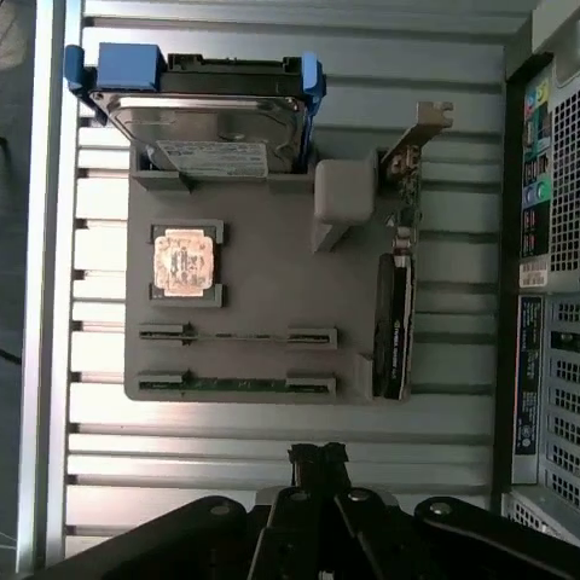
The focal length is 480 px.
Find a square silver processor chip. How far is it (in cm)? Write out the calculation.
Pixel: (183, 260)
Endpoints: (184, 228), (184, 296)
Size in the image = 296 - 228 = 68 px
Actual size: about 5.0 cm
Distance = focal length * actual size / size in the image = 480 * 5.0 / 68 = 35.3 cm
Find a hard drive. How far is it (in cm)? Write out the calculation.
Pixel: (204, 117)
Endpoints: (89, 106), (311, 121)
Size in the image = sqrt((311 - 89)^2 + (121 - 106)^2) = 223 px
Actual size: about 11.0 cm
Distance = focal length * actual size / size in the image = 480 * 11.0 / 223 = 23.7 cm
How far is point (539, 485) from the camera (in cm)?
35.1
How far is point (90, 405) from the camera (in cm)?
36.9
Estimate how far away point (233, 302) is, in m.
0.362
